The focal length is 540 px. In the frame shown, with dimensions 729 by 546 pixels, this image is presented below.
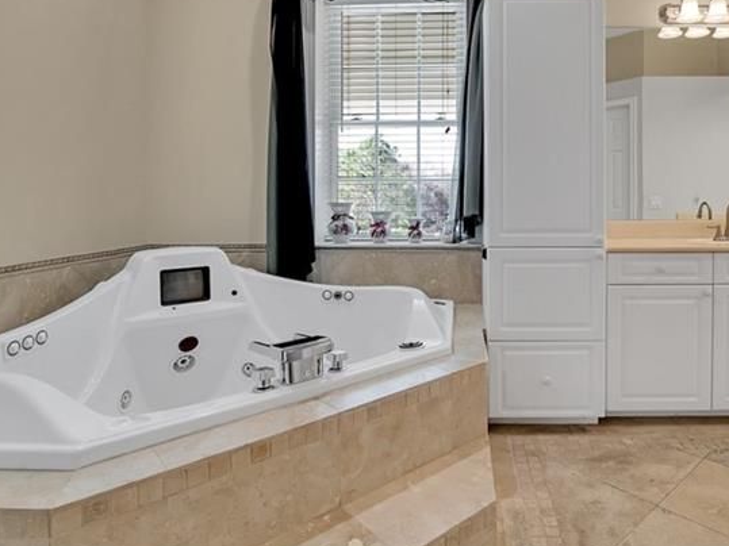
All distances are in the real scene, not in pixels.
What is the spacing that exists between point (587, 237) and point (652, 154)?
0.75m

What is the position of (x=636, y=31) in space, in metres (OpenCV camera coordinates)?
(1.44, -1.28, 2.53)

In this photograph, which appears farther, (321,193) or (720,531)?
(321,193)

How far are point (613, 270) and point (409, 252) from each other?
3.42 ft

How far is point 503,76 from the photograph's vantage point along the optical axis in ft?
7.38

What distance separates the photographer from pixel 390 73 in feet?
9.60

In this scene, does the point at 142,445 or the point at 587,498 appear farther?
the point at 587,498

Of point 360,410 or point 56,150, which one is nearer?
point 360,410

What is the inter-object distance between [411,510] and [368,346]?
1.01 meters

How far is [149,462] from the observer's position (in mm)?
1285

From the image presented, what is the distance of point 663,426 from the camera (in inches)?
91.7

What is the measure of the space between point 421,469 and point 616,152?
1881 mm

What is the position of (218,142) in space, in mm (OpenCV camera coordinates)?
(-740, -714, 3015)

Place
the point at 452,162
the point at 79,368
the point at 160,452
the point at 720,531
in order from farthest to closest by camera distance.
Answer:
the point at 452,162, the point at 79,368, the point at 720,531, the point at 160,452

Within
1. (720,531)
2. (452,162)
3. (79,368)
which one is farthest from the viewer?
(452,162)

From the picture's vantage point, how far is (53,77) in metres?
2.40

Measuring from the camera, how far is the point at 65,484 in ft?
4.06

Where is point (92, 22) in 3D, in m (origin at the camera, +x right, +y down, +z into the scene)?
(-1.18, -1.14, 2.58)

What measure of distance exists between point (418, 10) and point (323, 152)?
939 mm

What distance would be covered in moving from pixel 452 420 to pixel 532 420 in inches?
34.1

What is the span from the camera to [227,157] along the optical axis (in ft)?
9.89

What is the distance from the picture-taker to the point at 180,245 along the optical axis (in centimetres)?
311

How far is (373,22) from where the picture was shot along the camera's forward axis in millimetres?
2916
